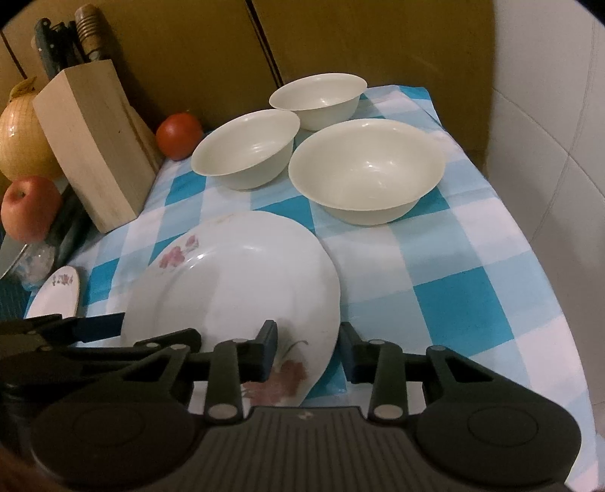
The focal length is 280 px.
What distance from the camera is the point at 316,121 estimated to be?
0.915 feet

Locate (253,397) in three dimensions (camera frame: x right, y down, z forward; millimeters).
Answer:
(-30, 76, 147)

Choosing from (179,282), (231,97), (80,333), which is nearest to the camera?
(80,333)

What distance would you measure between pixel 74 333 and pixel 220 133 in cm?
24.6

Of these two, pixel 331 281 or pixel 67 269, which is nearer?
pixel 331 281

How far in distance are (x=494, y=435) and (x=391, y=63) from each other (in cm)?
43.9

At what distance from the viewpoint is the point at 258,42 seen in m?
0.292

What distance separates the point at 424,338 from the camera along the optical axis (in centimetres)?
15.5

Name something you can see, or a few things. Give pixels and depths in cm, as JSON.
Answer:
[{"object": "tomato", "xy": [180, 136], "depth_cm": 32.5}, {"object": "wooden knife block", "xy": [91, 140], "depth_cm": 22.6}, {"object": "blue-and-white checked cloth", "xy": [454, 265], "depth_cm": 17.5}, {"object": "wide bowl", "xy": [367, 170], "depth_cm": 22.9}]

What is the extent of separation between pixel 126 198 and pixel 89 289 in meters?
0.117

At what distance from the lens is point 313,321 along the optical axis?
0.165 m

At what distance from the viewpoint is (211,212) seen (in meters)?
0.268

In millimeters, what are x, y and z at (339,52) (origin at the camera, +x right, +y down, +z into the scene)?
(47, -290, 309)

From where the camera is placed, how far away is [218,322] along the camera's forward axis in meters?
0.187

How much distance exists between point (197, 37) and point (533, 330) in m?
0.473

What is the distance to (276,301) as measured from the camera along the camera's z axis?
18.6cm

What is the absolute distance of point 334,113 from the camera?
0.268 metres

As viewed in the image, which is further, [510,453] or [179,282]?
[179,282]
